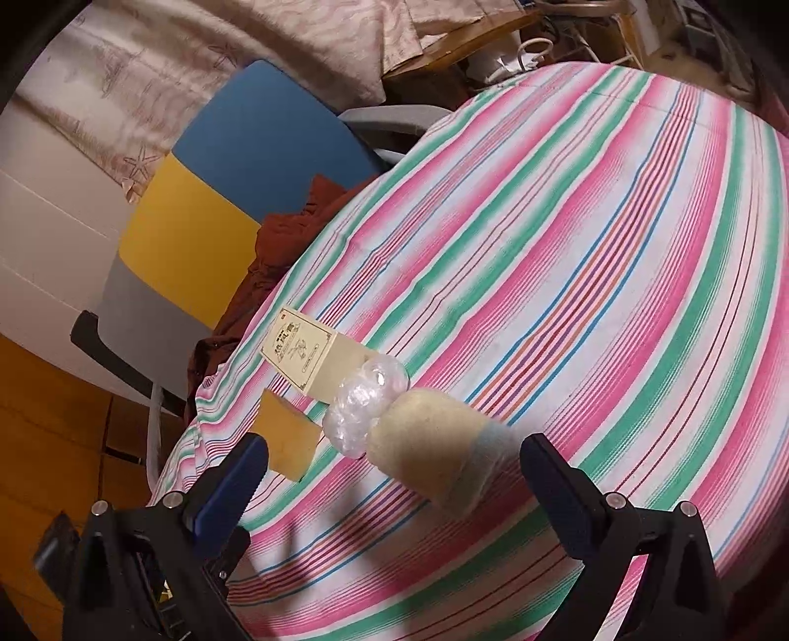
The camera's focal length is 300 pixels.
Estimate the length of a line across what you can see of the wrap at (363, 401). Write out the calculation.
True span ≈ 7.5 cm
Edge pixels: (333, 446), (393, 358)
Span in the image = √((393 − 333)² + (446 − 358)²) = 107 px
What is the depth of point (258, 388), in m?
0.33
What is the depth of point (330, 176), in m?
0.74
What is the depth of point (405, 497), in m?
0.18
